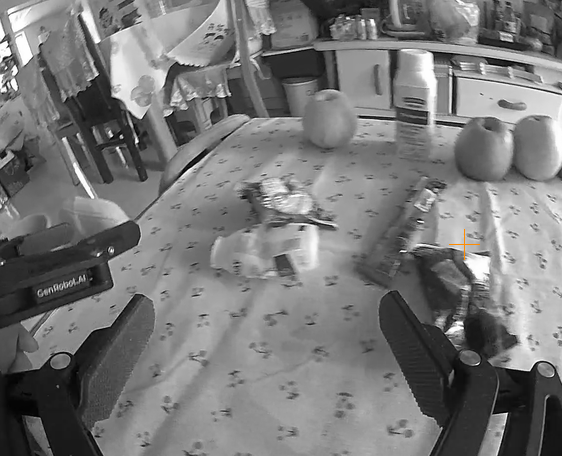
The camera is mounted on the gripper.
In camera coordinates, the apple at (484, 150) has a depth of 26.8 centimetres.
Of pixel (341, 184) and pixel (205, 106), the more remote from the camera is pixel (205, 106).
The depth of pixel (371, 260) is 24.4 centimetres.
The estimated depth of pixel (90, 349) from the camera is 7.2 centimetres.
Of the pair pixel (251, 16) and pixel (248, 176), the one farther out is pixel (251, 16).
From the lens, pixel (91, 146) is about 142.8 centimetres away.
